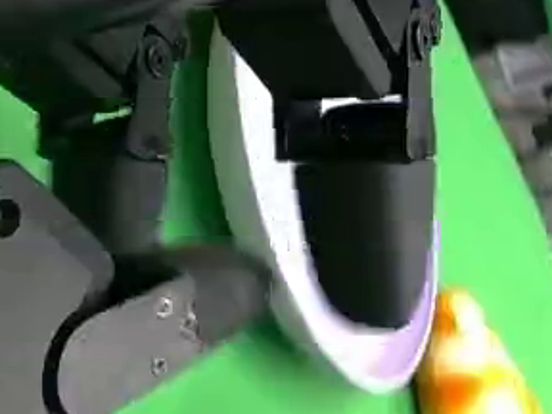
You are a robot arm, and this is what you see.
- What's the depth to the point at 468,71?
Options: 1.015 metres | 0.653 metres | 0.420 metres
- 0.653 metres
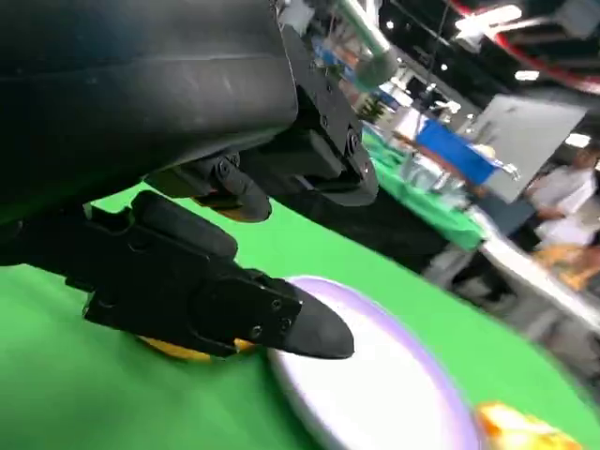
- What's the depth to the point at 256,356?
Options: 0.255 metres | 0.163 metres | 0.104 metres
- 0.255 metres
